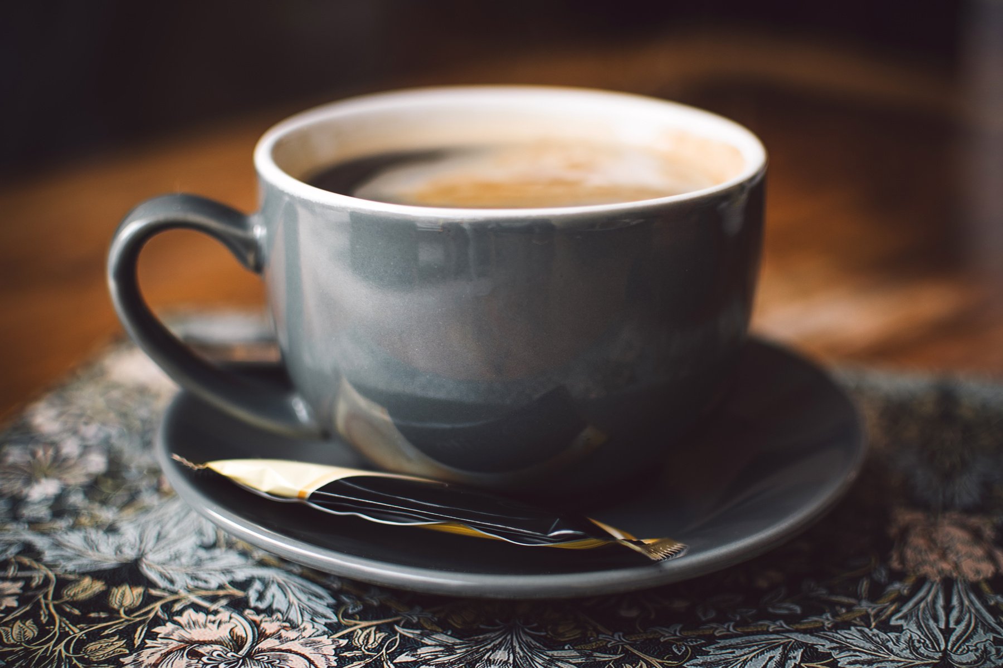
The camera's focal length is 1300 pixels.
Actual length of the round gray saucer located at (678, 501), please.
13.8 cm.
What is the maximum extent of the gray ceramic cup?
12.7 cm.
Along its longest axis, how long is the empty sugar wrapper on saucer located at (431, 507)?
9.9 cm.
Find the depth of the gray ceramic cup.
24.4 cm.
